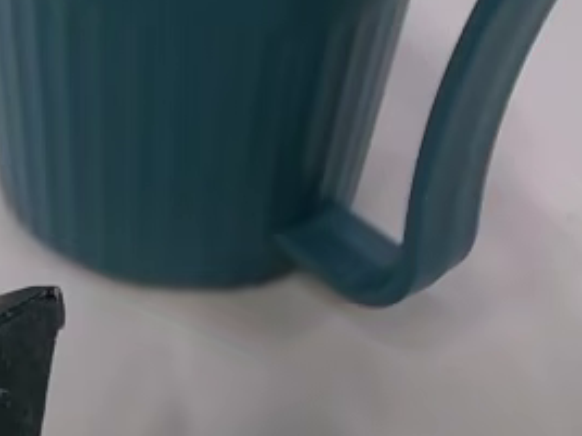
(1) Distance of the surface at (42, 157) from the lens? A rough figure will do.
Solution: About 15 cm from the camera.
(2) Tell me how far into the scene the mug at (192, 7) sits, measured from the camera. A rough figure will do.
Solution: Looks like 13 cm.
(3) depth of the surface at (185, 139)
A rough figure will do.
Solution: Around 14 cm.
